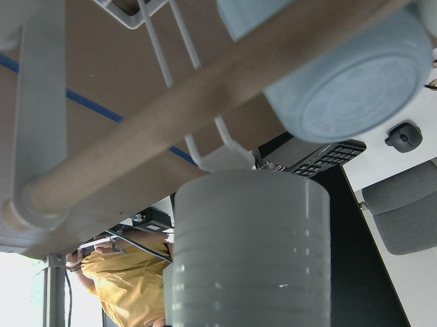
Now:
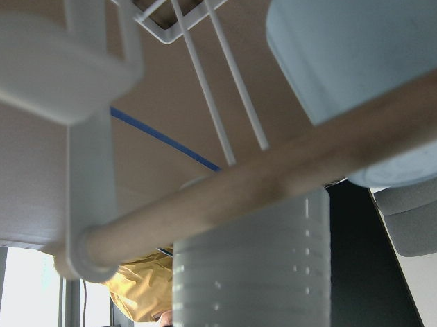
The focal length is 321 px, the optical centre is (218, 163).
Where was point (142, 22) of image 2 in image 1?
[106, 7]
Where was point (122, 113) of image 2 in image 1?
[95, 103]
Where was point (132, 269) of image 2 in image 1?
[123, 276]
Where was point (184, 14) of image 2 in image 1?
[146, 2]
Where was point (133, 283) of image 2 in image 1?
[124, 291]
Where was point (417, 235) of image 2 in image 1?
[407, 233]
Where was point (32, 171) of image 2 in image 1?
[9, 167]
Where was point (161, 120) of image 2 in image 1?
[135, 111]
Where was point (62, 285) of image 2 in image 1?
[46, 289]
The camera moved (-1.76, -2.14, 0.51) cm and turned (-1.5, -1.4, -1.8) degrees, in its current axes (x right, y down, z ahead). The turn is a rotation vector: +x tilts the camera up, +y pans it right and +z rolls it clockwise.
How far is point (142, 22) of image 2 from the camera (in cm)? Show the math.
Match in image 1: (106, 7)
Lens distortion: small
Corrected for the turn = (106, 7) rotated by (1.5, 1.4, 1.8) degrees = (118, -6)
Disparity in y = -6 - 22 = -28 px
Pixels from centre = -6 - 163 = -169 px
Depth = (focal length * move down - pixels from centre * move ahead) / disparity = (321 * (-2.14) - (-169) * 0.51) / (-28) = (-686.94 - (-86.19)) / (-28) = -600.75 / (-28) = 21.5 cm
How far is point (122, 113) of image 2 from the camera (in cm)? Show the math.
Match in image 1: (95, 103)
Lens distortion: small
Corrected for the turn = (95, 103) rotated by (1.5, 1.4, 1.8) degrees = (105, 91)
Disparity in y = 91 - 113 = -22 px
Pixels from centre = 91 - 163 = -72 px
Depth = (focal length * move down - pixels from centre * move ahead) / disparity = (321 * (-2.14) - (-72) * 0.51) / (-22) = (-686.94 - (-36.72)) / (-22) = -650.22 / (-22) = 29.6 cm
